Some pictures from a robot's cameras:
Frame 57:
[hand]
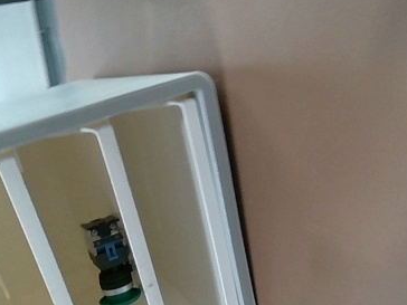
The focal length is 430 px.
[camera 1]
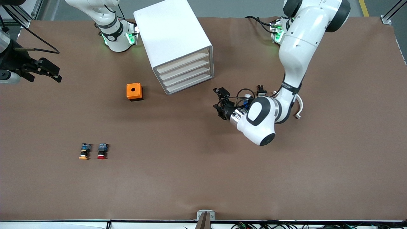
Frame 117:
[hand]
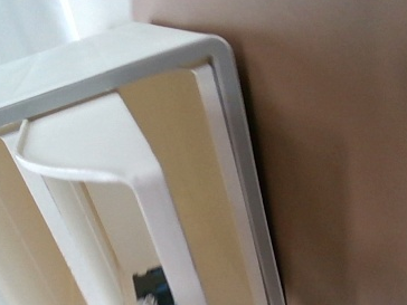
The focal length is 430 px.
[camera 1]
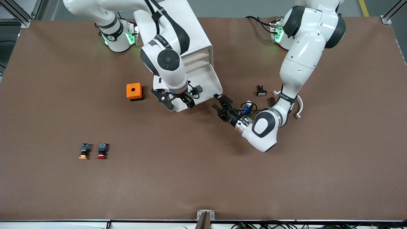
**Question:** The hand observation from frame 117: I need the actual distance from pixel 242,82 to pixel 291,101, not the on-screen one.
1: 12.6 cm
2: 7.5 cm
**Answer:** 2

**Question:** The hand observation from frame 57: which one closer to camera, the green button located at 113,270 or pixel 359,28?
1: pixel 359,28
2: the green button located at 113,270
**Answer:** 1

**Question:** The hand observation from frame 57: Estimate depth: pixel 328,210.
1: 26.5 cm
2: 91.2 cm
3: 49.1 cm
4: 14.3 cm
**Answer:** 1

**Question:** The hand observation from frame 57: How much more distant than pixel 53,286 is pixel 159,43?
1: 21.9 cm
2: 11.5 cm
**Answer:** 2

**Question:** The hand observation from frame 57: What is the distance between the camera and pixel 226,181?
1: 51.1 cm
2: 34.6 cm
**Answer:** 2

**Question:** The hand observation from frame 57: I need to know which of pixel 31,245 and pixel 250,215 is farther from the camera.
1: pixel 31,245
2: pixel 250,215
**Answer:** 2

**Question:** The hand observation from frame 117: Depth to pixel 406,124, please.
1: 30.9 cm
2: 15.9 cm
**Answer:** 2

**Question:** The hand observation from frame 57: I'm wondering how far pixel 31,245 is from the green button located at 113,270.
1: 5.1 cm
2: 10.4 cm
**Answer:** 2

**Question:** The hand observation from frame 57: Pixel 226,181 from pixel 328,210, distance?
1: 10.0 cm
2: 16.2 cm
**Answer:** 1

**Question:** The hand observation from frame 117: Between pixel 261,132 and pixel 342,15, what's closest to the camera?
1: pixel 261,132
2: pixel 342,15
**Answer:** 2

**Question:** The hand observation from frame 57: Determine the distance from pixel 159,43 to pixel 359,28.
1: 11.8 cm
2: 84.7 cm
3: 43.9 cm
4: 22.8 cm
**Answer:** 4

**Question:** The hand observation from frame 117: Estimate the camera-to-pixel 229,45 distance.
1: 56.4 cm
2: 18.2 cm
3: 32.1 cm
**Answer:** 3

